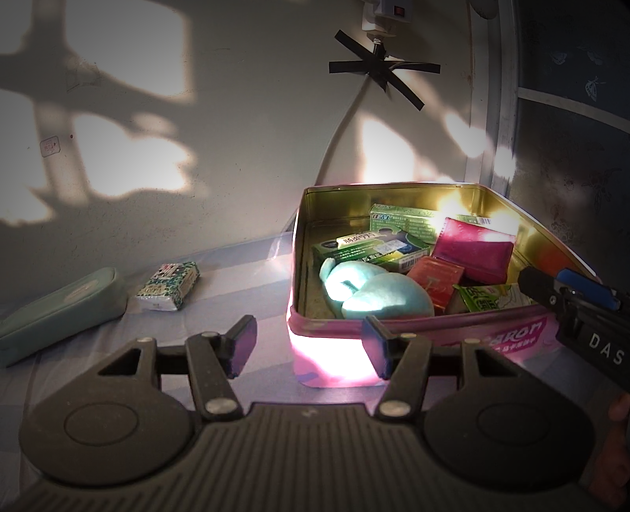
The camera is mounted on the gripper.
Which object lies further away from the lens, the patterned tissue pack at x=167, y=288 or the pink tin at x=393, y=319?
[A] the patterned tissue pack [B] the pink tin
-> [A]
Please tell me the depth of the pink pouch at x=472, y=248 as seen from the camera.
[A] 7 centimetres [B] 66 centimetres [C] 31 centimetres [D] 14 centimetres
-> [C]
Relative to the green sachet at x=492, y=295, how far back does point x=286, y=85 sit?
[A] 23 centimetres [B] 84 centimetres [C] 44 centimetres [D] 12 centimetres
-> [D]
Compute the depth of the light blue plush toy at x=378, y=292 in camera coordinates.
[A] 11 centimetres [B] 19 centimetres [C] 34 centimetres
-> [B]
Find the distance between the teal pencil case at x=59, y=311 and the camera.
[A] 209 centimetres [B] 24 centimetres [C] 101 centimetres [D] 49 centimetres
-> [B]
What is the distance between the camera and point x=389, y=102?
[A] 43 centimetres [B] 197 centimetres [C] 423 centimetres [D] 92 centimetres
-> [A]
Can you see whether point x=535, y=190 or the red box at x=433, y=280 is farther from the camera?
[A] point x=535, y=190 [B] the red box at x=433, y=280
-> [A]
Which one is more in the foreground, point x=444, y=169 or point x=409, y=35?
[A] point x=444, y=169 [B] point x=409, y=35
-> [B]
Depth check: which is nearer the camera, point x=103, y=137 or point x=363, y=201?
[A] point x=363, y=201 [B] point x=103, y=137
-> [B]
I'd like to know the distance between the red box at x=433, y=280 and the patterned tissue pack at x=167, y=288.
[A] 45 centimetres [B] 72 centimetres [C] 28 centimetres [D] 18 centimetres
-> [C]
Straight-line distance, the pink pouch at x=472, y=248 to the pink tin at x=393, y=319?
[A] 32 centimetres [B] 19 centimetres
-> [B]
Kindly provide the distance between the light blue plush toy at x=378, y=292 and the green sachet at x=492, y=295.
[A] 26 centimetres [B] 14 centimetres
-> [B]
